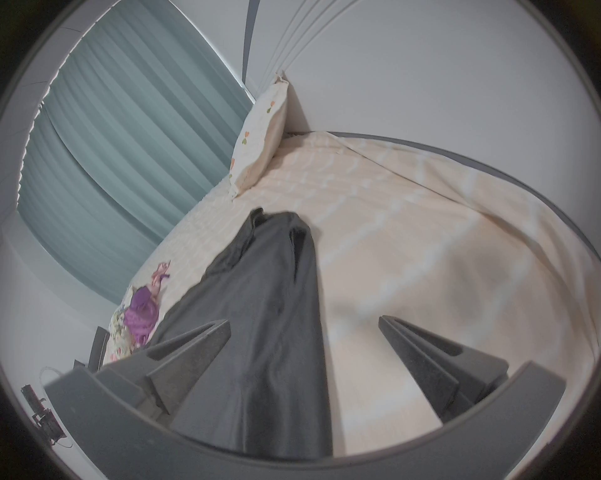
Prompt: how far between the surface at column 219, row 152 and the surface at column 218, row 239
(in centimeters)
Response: around 121.4 centimeters

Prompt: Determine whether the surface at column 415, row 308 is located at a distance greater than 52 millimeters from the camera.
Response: yes

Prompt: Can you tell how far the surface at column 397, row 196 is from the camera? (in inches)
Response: around 7.6 inches

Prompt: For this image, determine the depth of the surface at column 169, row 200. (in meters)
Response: around 1.241 meters

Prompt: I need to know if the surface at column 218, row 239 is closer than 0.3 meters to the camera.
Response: no

